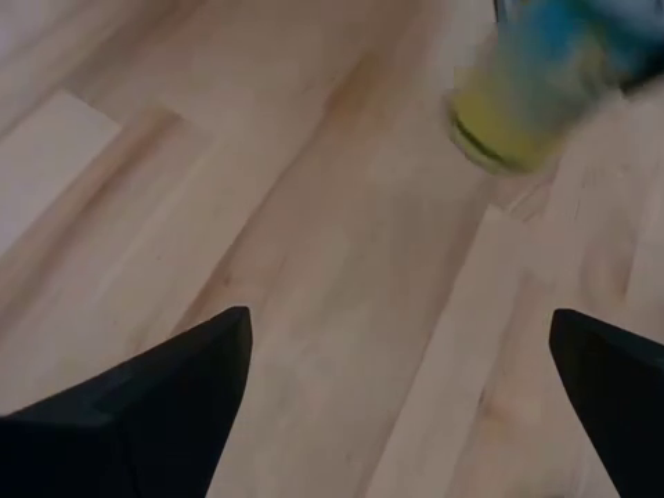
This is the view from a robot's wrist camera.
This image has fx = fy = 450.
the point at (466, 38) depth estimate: 15 inches
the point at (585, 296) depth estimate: 13 inches
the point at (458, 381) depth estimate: 11 inches
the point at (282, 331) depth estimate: 10 inches
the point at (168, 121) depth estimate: 11 inches
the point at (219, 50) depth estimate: 12 inches
